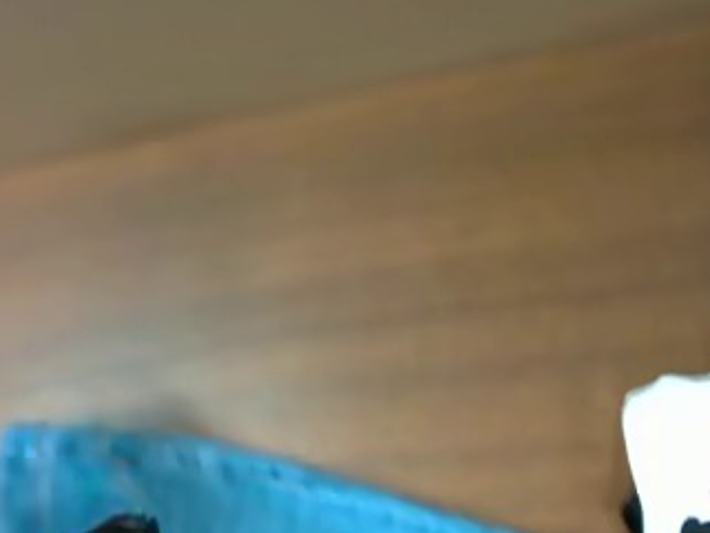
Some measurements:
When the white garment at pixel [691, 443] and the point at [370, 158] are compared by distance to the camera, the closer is the white garment at pixel [691, 443].
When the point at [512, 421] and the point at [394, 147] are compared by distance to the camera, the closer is the point at [512, 421].
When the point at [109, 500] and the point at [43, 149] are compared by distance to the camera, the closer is the point at [109, 500].
